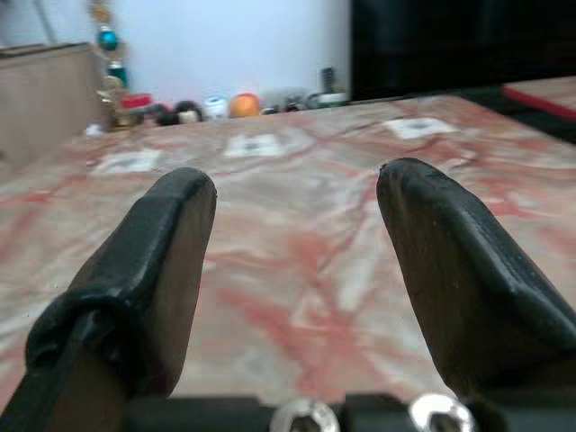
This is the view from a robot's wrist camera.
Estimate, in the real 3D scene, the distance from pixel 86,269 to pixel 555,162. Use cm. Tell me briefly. approx 57.8 centimetres
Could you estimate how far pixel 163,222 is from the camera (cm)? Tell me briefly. Looks like 6.5 centimetres.
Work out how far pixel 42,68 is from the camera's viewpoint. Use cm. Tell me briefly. That's 94.4 centimetres.
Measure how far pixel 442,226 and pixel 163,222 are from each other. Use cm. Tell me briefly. It's about 5.1 centimetres.
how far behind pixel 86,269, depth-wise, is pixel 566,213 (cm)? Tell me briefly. 31.0 centimetres.
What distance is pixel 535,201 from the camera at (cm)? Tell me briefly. Looks like 39.7 centimetres.
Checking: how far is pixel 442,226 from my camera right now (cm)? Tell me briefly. The depth is 6.7 centimetres.
